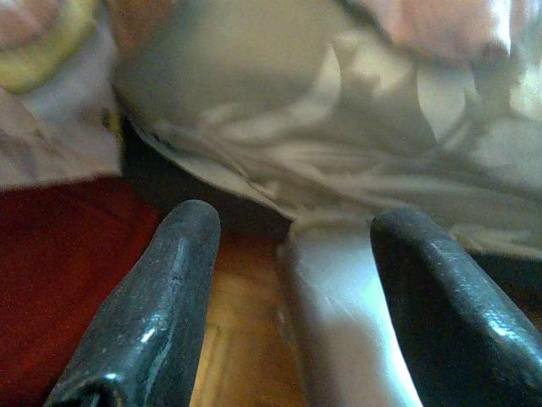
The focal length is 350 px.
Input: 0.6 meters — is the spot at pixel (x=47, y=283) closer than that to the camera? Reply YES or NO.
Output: YES
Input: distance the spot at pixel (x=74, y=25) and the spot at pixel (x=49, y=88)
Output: 3.0 centimeters
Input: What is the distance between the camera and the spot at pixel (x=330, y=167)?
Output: 24.0 centimeters
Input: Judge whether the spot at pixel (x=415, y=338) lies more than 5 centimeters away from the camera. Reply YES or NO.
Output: YES
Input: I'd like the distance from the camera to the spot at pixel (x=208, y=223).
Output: 8.8 centimeters
